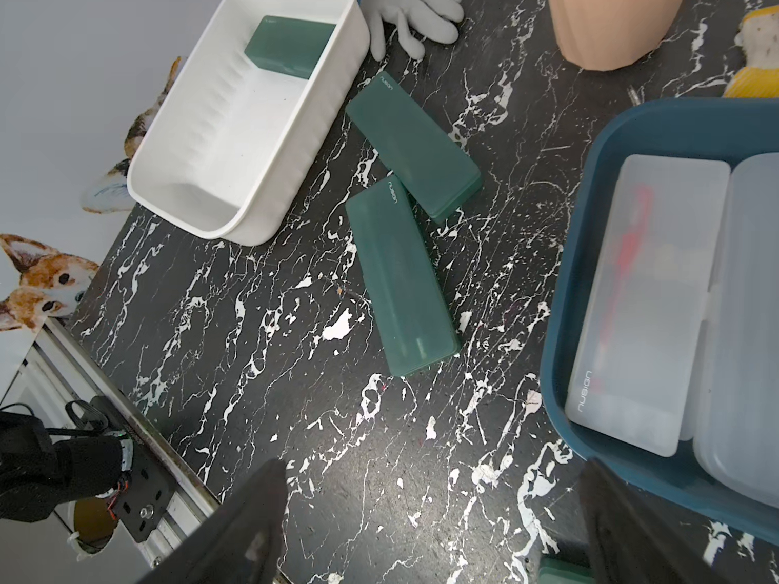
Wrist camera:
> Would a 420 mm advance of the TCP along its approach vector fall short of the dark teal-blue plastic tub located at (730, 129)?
no
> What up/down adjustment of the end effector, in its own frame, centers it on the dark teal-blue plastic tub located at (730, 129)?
6.8 cm up
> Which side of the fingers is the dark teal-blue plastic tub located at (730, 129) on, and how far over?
21.0 cm right
